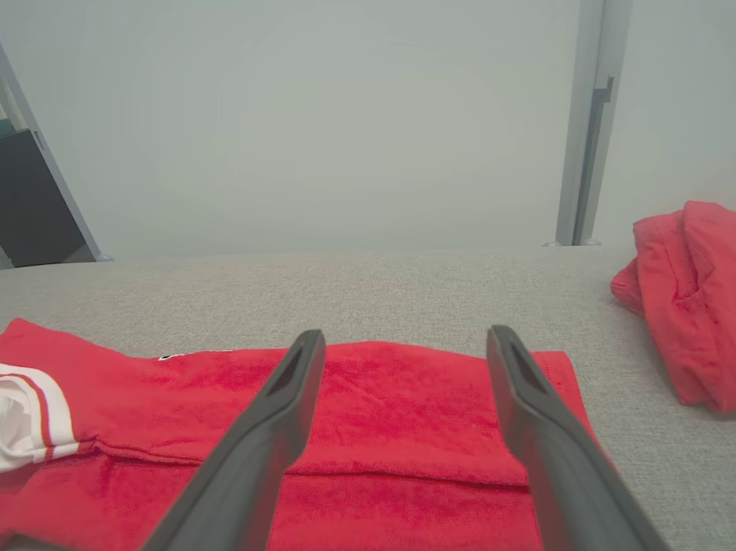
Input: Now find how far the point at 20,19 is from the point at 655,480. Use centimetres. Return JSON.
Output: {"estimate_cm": 104.1}
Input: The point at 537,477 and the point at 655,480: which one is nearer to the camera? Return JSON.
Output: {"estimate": "point at 537,477"}
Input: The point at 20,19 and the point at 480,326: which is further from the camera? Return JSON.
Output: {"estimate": "point at 20,19"}
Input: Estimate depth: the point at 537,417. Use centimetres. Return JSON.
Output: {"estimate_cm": 7.5}
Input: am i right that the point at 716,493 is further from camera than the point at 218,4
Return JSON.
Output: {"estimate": false}
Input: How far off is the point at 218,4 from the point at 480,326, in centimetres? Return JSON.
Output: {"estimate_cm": 64.6}
